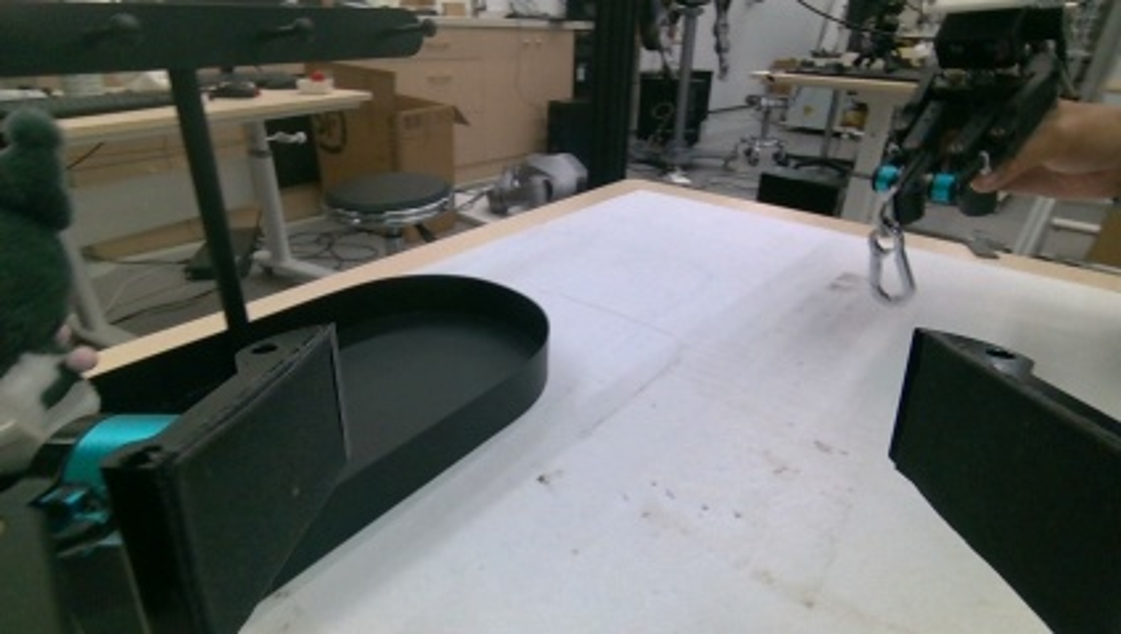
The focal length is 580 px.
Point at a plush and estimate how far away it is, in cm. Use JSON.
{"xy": [35, 215], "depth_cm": 21.4}
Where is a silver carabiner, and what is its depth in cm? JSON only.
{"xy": [889, 231], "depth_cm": 33.5}
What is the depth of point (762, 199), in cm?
225.9
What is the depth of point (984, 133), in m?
0.331
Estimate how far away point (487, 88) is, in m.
3.099
